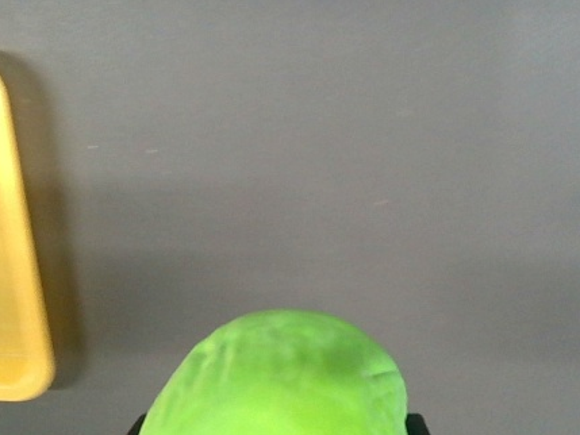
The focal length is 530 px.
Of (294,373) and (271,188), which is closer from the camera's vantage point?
(294,373)

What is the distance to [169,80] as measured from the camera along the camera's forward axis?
35.7 centimetres

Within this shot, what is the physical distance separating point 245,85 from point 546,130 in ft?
0.664

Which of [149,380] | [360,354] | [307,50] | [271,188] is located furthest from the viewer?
[149,380]

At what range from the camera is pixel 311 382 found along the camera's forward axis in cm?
12.0

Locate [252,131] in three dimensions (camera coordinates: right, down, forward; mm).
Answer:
(-25, -58, 362)

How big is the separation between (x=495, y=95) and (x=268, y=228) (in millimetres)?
177

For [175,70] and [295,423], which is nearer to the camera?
[295,423]

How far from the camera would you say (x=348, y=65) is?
0.347 m

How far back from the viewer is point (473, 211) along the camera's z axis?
1.195 ft

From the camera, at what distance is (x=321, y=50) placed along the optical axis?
0.346 meters

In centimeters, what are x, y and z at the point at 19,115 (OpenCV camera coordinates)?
(-18.6, -7.0, 37.1)

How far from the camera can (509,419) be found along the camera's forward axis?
404 mm

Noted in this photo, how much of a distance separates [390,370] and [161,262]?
28.2 centimetres

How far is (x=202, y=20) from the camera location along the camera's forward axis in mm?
347

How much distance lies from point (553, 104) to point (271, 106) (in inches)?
7.32

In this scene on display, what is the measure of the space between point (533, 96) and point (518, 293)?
0.140 m

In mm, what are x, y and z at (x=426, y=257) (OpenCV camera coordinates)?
(99, 29, 375)

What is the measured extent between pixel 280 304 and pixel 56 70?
0.224 metres

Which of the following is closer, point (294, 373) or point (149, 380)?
point (294, 373)

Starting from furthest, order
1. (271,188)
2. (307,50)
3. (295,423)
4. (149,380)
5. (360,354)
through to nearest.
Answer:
(149,380), (271,188), (307,50), (360,354), (295,423)

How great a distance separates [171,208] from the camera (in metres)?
0.380

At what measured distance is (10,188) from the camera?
0.355 metres
